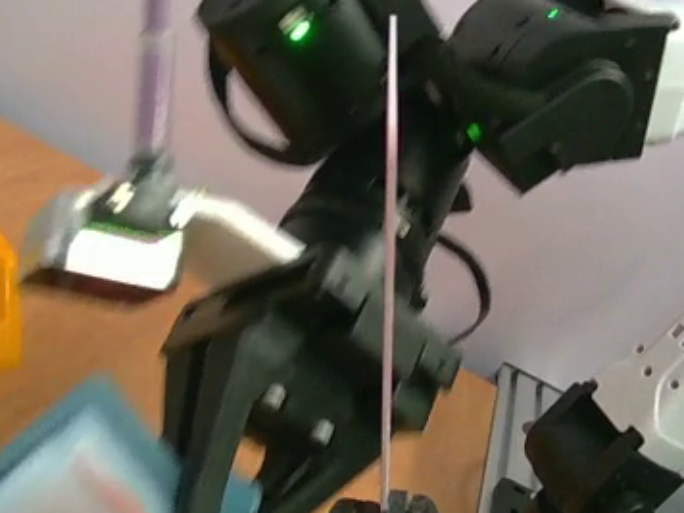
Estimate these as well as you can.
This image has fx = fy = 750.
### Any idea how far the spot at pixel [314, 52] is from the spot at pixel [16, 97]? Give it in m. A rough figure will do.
0.70 meters.

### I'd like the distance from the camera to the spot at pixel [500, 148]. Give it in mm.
272 millimeters.

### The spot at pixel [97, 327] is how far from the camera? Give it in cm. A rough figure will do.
58 centimeters.

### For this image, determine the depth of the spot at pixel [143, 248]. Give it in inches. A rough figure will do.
9 inches.

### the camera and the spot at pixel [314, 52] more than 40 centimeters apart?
No.

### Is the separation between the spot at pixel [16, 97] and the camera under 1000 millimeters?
Yes.

